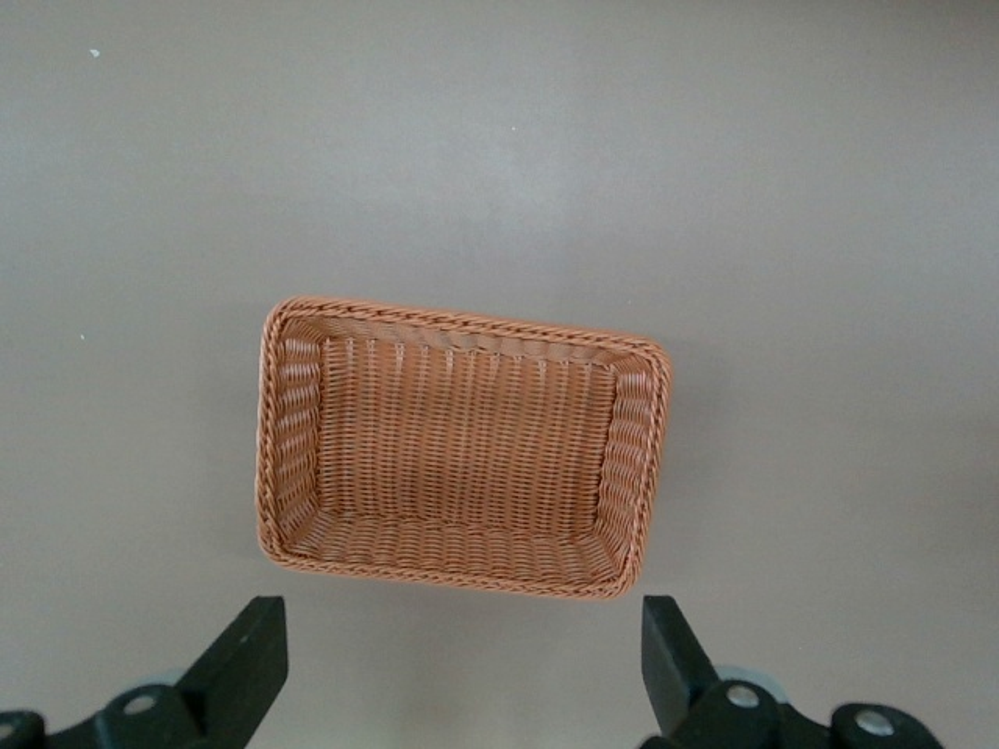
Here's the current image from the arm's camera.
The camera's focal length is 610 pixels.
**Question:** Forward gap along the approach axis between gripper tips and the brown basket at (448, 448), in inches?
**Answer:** 16.1 inches.

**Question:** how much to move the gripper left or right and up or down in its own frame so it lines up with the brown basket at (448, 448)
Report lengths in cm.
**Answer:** 4.3 centimetres left and 3.8 centimetres down.

